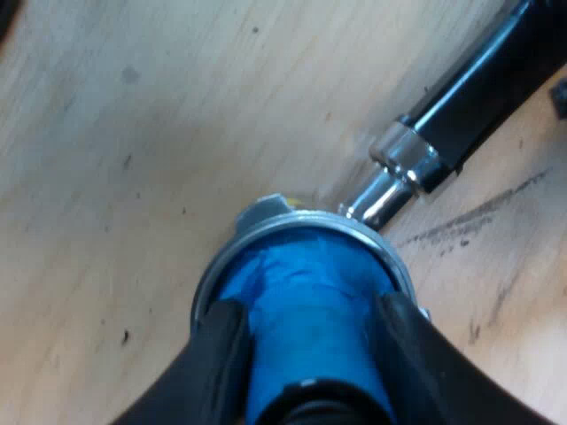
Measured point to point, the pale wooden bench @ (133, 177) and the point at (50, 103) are three centimetres apart.
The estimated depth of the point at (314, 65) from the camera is sixteen centimetres.
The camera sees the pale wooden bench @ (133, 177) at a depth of sixteen centimetres.
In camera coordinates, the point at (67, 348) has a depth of sixteen centimetres.
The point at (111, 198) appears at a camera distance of sixteen centimetres.
